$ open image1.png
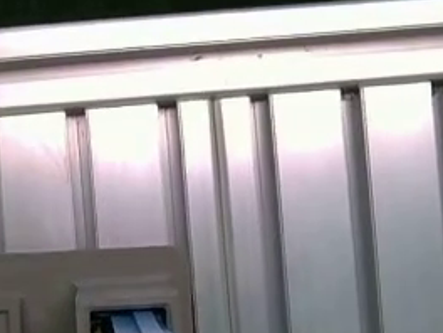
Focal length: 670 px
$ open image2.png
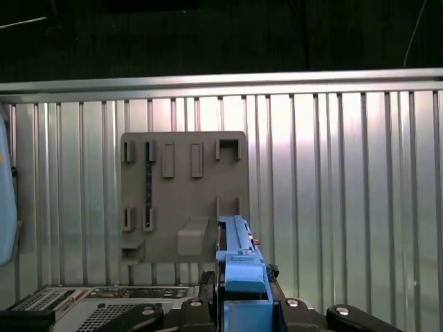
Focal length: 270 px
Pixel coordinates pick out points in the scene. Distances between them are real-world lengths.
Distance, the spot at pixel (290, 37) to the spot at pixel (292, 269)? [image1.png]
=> 100 millimeters
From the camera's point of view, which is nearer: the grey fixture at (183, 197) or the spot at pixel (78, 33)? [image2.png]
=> the grey fixture at (183, 197)
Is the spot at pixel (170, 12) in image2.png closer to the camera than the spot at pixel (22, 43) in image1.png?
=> no
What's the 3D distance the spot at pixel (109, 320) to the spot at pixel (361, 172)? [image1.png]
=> 130 millimeters
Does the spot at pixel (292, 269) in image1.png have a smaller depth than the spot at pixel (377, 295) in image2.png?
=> yes
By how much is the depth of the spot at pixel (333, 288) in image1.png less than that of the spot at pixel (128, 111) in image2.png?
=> 164 millimeters
